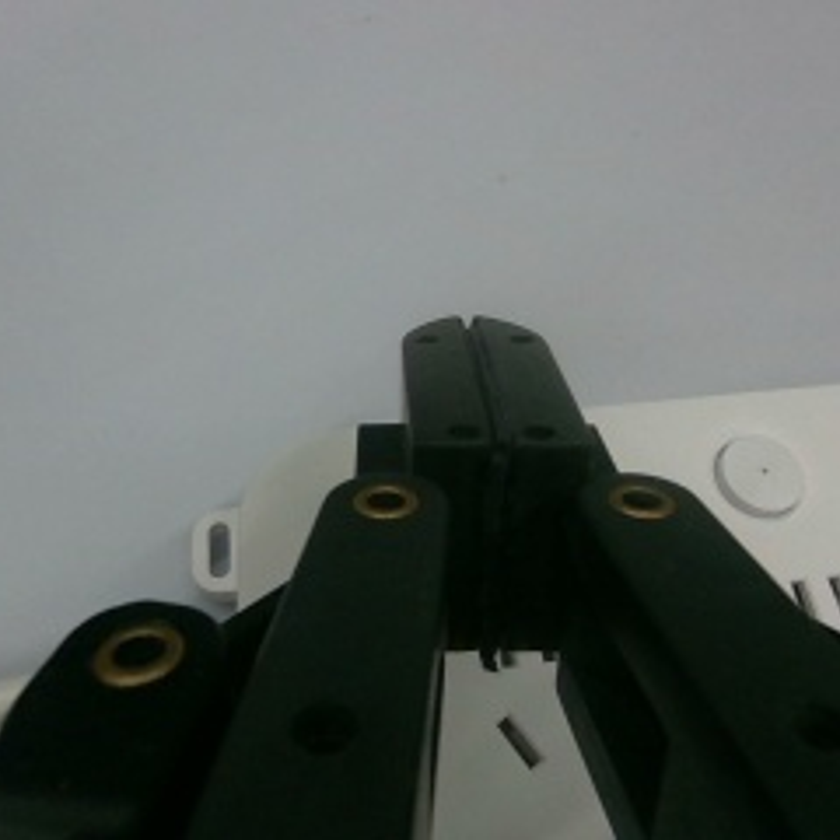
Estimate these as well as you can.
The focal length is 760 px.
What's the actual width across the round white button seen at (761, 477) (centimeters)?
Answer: About 1.5 centimeters across.
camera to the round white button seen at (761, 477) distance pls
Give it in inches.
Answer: 5.2 inches.
